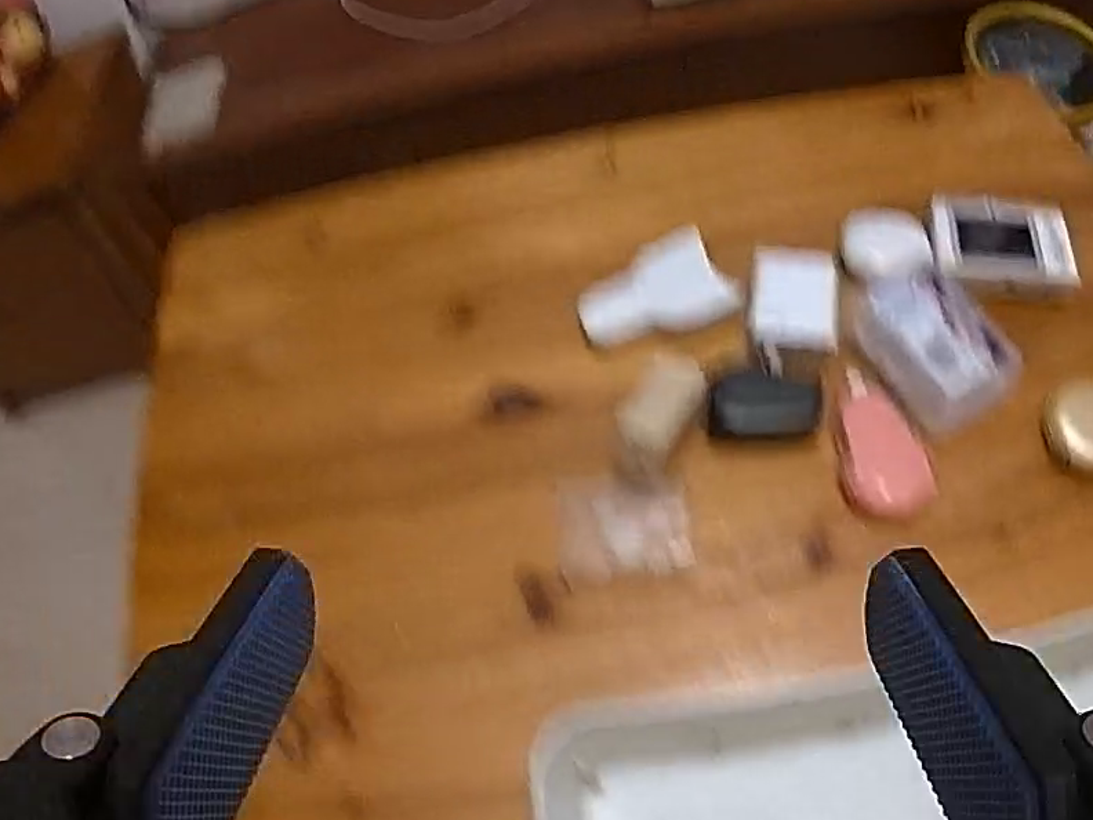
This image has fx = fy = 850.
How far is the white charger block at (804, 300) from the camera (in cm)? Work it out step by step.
Real size ≈ 4.6 cm
Opposite edges: (751, 297), (837, 302)
Apparent size = sqrt((837 - 751)^2 + (302 - 297)^2) = 86 px
Distance = focal length * real size / apparent size = 850 * 4.6 / 86 = 45.5 cm
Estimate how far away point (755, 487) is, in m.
0.405
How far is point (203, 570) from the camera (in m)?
0.410
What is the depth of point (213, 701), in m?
0.079
